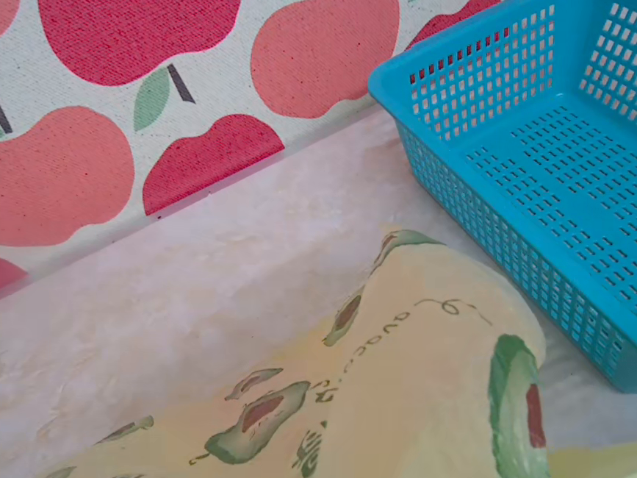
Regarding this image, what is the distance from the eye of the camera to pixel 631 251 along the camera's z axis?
0.422 metres

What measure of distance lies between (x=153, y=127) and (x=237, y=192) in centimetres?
10.8

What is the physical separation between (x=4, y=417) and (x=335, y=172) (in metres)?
0.393

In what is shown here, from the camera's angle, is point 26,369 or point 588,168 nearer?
point 26,369

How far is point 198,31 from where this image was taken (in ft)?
1.673

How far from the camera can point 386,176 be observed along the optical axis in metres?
0.535

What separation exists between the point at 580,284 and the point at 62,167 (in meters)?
0.485

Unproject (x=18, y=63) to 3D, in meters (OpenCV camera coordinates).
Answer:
(-0.270, -0.144, 0.452)

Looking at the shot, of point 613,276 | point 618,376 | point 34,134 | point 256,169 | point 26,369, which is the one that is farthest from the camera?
point 256,169

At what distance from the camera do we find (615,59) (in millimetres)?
506

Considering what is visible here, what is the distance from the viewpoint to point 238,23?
525 millimetres

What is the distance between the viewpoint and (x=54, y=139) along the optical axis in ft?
1.632

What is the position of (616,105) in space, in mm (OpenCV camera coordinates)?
(290, -119, 515)

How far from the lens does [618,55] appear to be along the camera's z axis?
1.652ft

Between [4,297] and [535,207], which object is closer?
[535,207]

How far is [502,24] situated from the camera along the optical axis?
0.499m

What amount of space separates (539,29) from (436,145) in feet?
0.709
